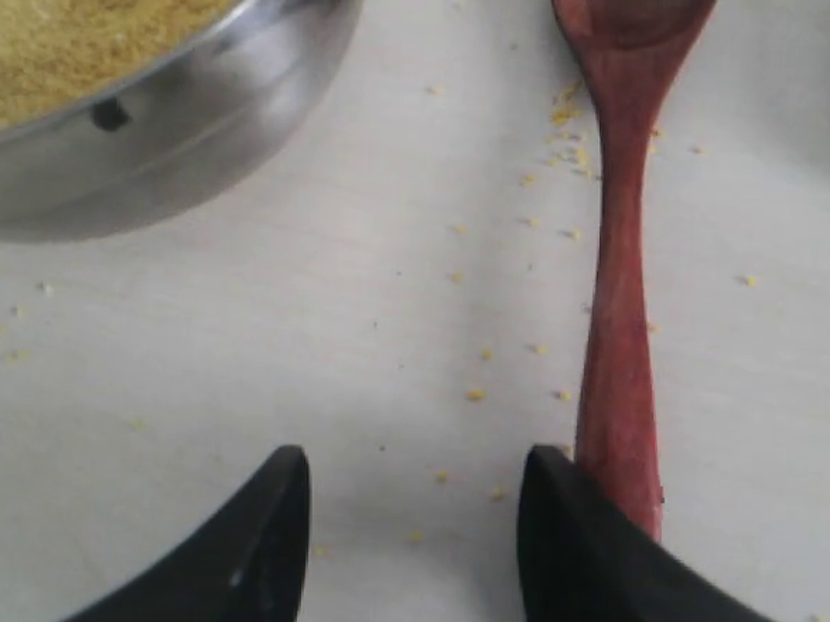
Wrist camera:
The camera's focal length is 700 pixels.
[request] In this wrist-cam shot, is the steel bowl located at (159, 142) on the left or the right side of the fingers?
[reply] left
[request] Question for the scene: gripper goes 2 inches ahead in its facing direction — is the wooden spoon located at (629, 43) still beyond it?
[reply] yes
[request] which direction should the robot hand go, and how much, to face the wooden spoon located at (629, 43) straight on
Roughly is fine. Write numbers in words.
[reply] two inches right, three inches up
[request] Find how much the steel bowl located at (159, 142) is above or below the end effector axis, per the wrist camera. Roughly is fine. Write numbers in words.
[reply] two inches up
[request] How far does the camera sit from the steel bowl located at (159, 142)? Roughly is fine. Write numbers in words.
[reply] four inches
